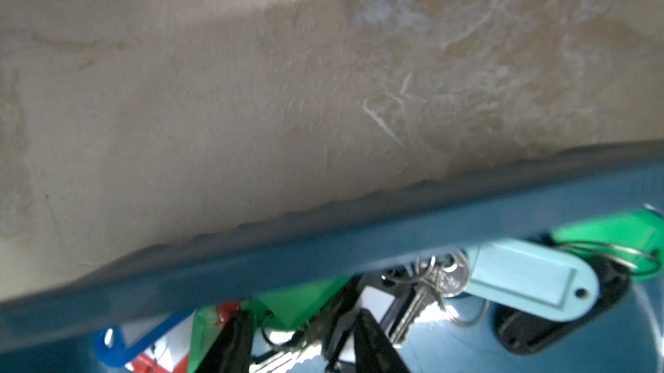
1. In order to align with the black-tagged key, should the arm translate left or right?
Right.
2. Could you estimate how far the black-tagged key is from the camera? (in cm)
9.6 cm.
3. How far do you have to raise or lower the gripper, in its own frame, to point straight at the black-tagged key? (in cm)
0.4 cm down.
